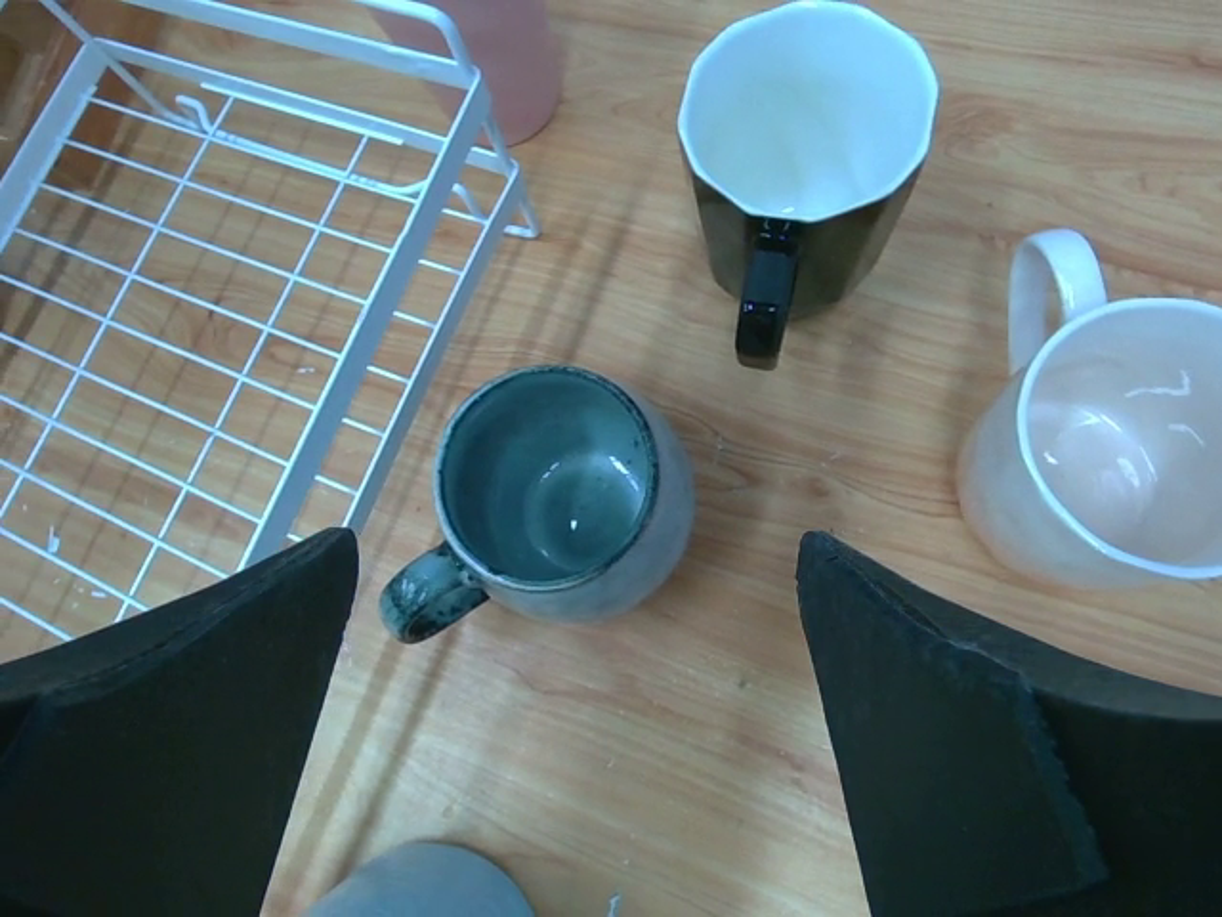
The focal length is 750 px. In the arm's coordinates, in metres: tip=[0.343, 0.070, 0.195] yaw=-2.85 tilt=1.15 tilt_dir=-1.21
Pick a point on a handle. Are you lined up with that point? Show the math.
Handle: pixel (434, 591)
Going straight down, the gripper lands at: (642, 606)
Error right in the picture ≈ -0.070 m
Error up in the picture ≈ 0.003 m
Picture right, in the arm's axes = (cos(yaw), sin(yaw)) = (cos(-2.85), sin(-2.85)) = (-0.958, -0.287)
Picture up, in the arm's axes = (-sin(yaw), cos(yaw)) = (0.287, -0.958)
Move = error right × picture right + error up × picture up = -0.070 × (-0.958, -0.287) + 0.003 × (0.287, -0.958) = (0.068, 0.017) m
Goal = tip + move = (0.343, 0.070) + (0.068, 0.017) = (0.411, 0.087) m
Distance to move = √(0.068² + 0.017²) = 0.070 m
Lined up (within 0.02 m)? 0.070 ≥ 0.02, so no
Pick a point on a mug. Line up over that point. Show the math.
Mug: pixel (808, 106)
Going straight down, the gripper lands at: (642, 606)
Error right in the picture ≈ 0.071 m
Error up in the picture ≈ 0.187 m
Picture right, in the arm's axes = (cos(yaw), sin(yaw)) = (cos(-2.85), sin(-2.85)) = (-0.958, -0.287)
Picture up, in the arm's axes = (-sin(yaw), cos(yaw)) = (0.287, -0.958)
Move = error right × picture right + error up × picture up = 0.071 × (-0.958, -0.287) + 0.187 × (0.287, -0.958) = (-0.014, -0.200) m
Goal = tip + move = (0.343, 0.070) + (-0.014, -0.200) = (0.329, -0.130) m
Distance to move = √((-0.014)² + (-0.200)²) = 0.200 m
Lined up to begin with (within 0.02 m)? 0.200 ≥ 0.02, so no
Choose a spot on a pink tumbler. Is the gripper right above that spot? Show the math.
Pink tumbler: pixel (506, 33)
Going straight down, the gripper lands at: (642, 606)
Error right in the picture ≈ -0.053 m
Error up in the picture ≈ 0.241 m
Picture right, in the arm's axes = (cos(yaw), sin(yaw)) = (cos(-2.85), sin(-2.85)) = (-0.958, -0.287)
Picture up, in the arm's axes = (-sin(yaw), cos(yaw)) = (0.287, -0.958)
Move = error right × picture right + error up × picture up = -0.053 × (-0.958, -0.287) + 0.241 × (0.287, -0.958) = (0.120, -0.216) m
Goal = tip + move = (0.343, 0.070) + (0.120, -0.216) = (0.463, -0.146) m
Distance to move = √(0.120² + (-0.216)²) = 0.247 m
Lined up (within 0.02 m)? 0.247 ≥ 0.02, so no
